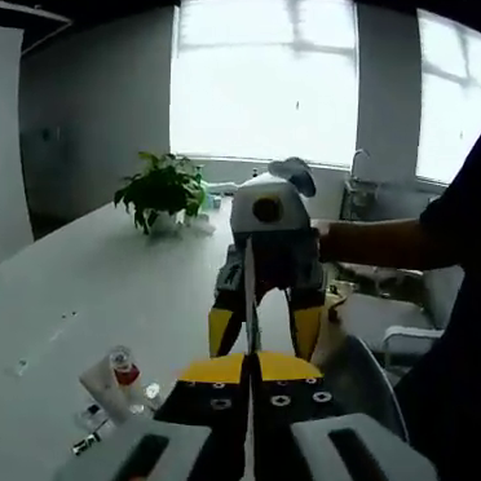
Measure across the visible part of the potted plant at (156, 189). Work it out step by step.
Physical size ≈ 32.8 cm
Edge pixels: (133, 175), (196, 214)
Size in the image = √((196 - 133)² + (214 - 175)²) = 74 px
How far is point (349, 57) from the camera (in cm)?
194.6
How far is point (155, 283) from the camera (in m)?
0.82
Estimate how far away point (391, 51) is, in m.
1.77
